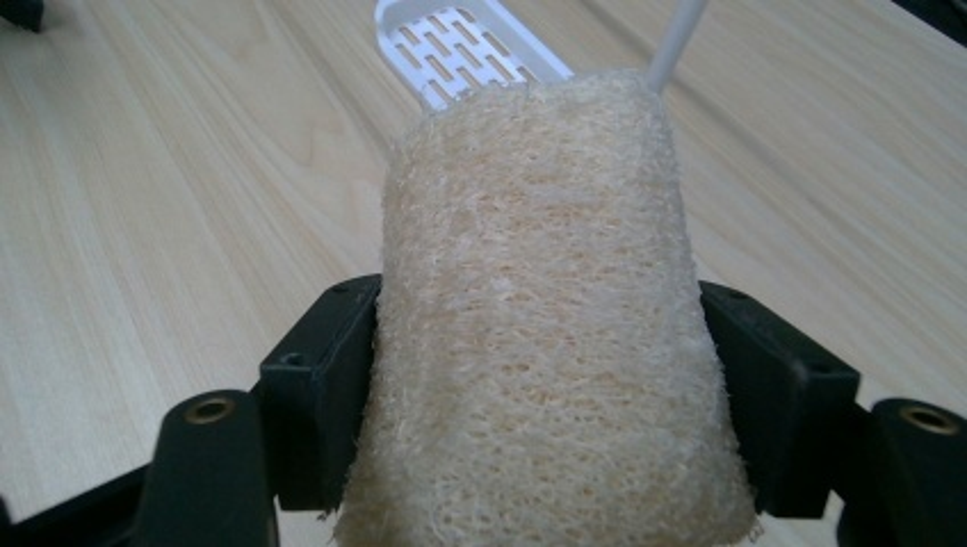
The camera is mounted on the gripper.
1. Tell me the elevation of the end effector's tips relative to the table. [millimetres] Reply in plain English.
The fingertips are 84 mm off the table.
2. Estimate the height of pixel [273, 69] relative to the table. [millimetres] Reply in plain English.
Relative to the table, the height of pixel [273, 69] is 0 mm.
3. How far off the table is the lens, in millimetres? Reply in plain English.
The camera is 186 mm above the table.
